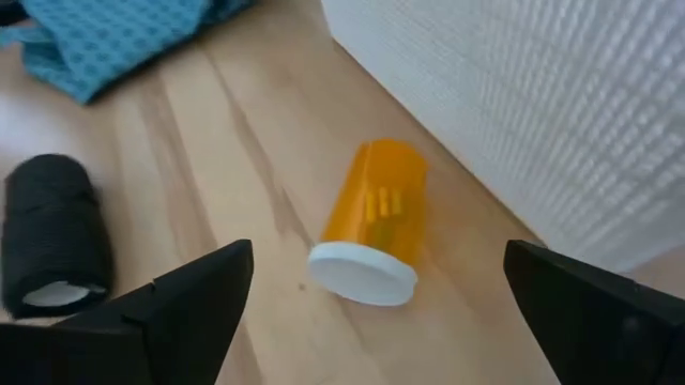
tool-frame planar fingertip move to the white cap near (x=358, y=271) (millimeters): left 5, down 21
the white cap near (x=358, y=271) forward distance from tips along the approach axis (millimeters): 21
